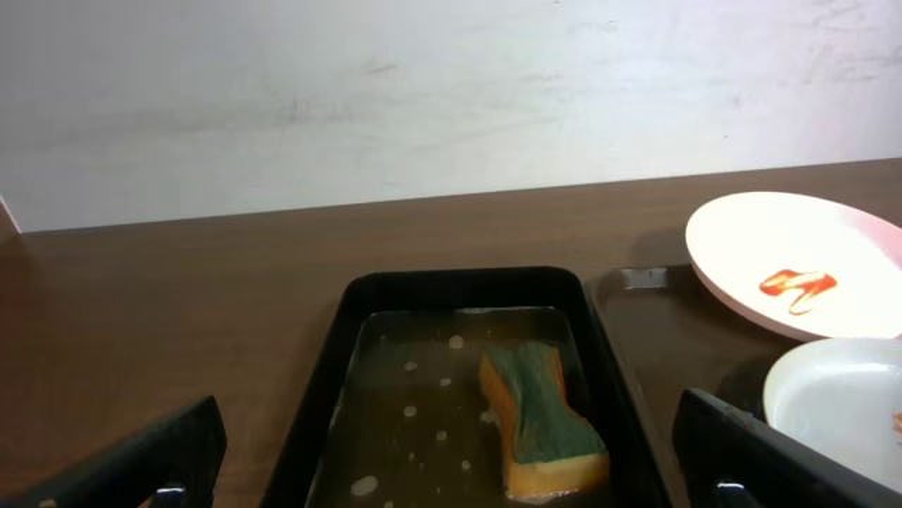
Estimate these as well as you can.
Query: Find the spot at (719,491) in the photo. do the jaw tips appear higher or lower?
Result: Higher.
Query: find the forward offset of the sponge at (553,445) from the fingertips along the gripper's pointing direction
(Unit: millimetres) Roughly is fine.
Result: 106 mm.
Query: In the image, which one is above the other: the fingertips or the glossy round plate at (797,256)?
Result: The glossy round plate at (797,256).
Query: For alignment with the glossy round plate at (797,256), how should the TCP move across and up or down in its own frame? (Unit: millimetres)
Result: Right: 309 mm and down: 108 mm.
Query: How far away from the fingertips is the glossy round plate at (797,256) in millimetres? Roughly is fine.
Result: 441 mm.
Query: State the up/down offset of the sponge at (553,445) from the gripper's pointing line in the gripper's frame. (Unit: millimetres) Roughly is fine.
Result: Down: 128 mm.
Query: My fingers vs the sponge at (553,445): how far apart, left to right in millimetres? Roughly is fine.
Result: Right: 55 mm.
